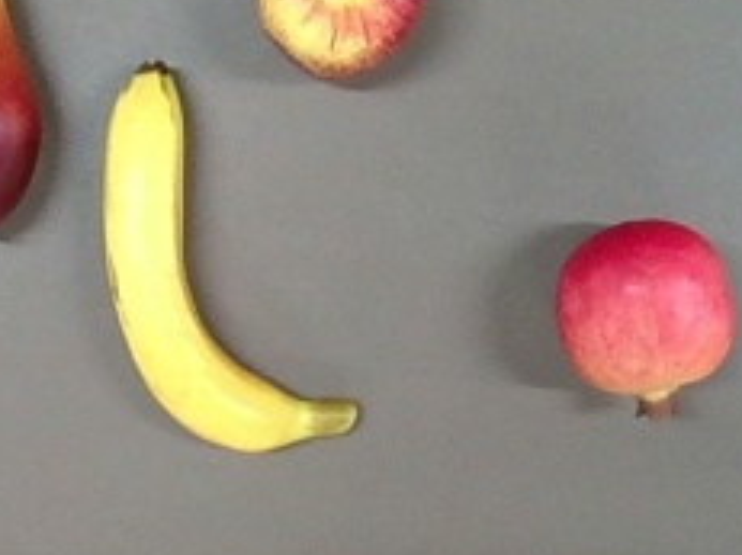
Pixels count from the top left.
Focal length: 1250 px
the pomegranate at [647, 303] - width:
8 cm.
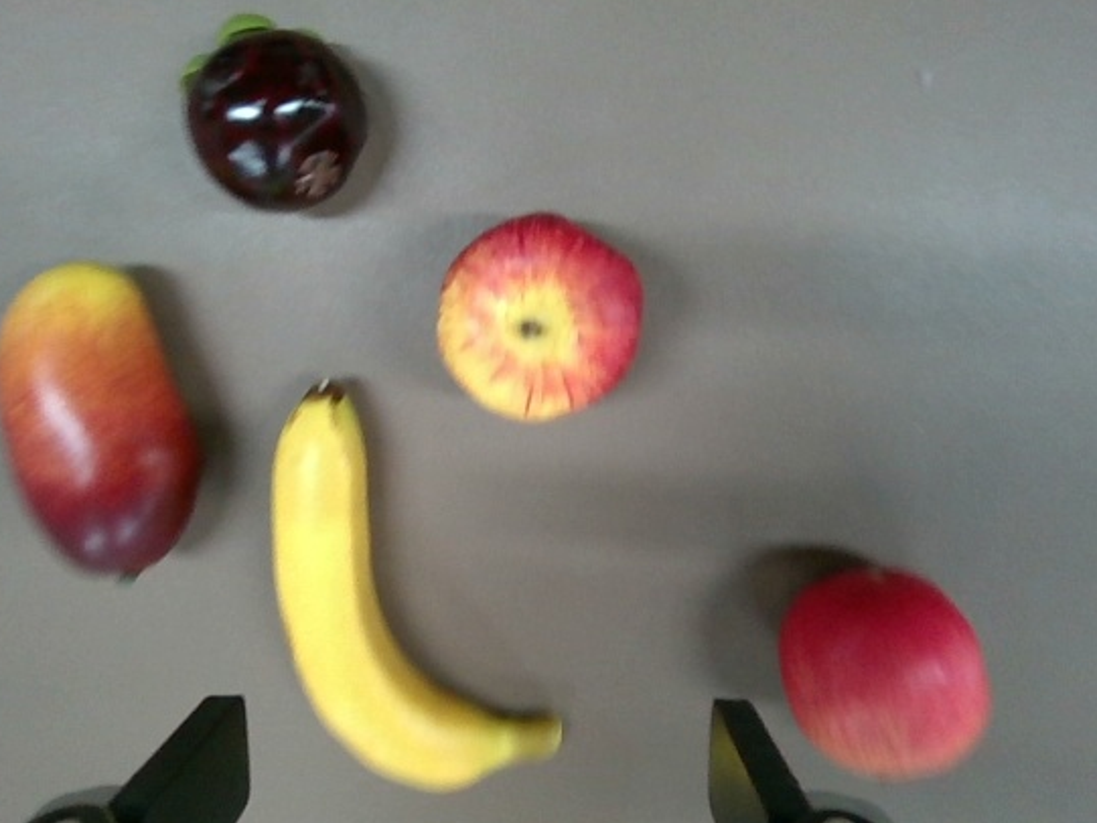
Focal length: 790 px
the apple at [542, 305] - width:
7 cm.
